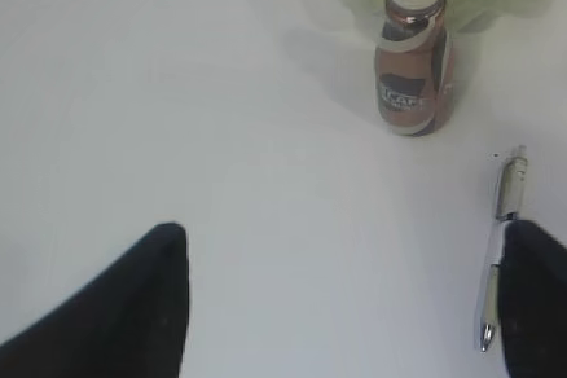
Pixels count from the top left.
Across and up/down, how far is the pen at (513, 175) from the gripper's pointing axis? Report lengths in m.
0.127 metres to the right, then 0.143 metres down
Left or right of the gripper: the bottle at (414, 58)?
right
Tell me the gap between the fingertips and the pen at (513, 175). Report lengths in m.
approximately 0.362 metres
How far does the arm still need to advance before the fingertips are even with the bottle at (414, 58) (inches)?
approximately 11.3 inches
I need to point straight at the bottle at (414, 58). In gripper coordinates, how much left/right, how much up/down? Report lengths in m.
0.049 metres to the right, then 0.048 metres down
